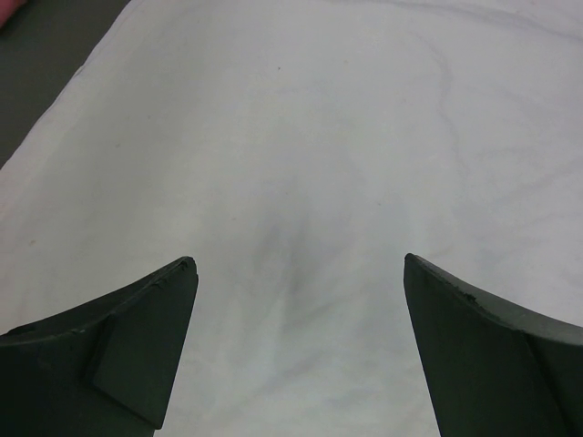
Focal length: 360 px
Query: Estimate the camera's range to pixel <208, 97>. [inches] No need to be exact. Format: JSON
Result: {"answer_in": 11}
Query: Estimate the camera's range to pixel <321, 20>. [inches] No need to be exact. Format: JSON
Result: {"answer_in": 11}
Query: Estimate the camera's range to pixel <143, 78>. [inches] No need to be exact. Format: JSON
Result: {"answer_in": 11}
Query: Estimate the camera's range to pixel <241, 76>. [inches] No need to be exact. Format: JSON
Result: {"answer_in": 11}
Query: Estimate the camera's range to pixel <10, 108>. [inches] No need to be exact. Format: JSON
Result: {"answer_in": 10}
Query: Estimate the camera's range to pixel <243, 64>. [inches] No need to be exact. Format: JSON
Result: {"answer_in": 11}
